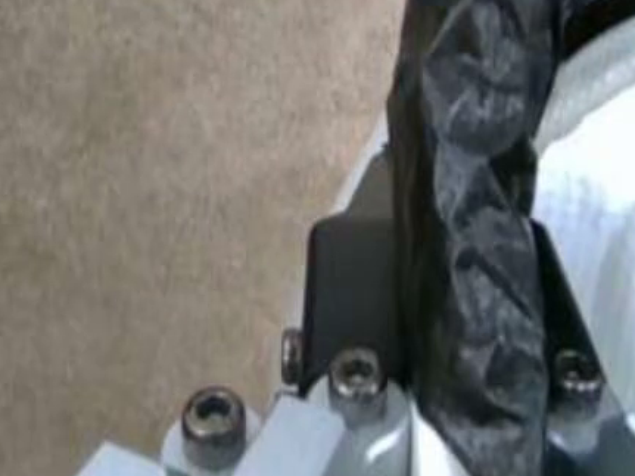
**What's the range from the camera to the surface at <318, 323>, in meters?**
0.110

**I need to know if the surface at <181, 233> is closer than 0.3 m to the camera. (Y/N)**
N

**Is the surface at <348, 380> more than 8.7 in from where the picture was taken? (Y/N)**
N

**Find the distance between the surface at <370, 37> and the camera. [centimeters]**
60.1

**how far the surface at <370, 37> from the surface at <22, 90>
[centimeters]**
27.2

